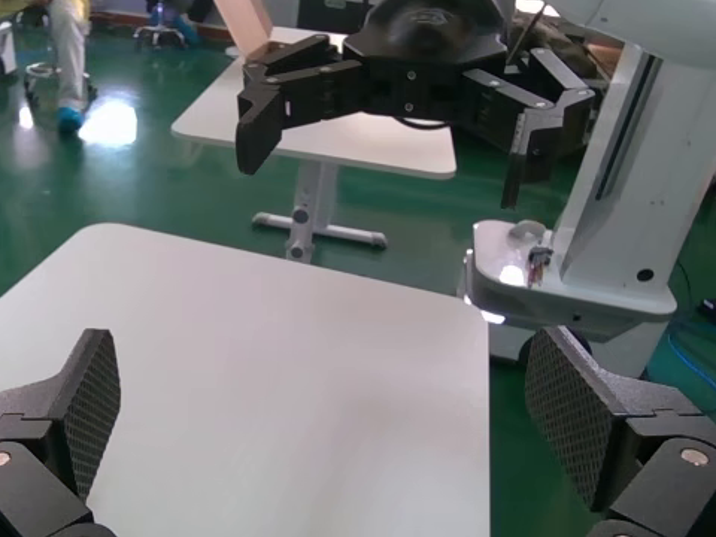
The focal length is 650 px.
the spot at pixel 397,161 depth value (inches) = 54.0
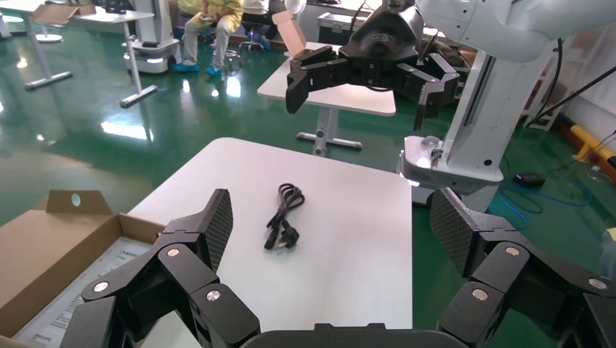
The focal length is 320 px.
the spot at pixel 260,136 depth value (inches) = 107.9
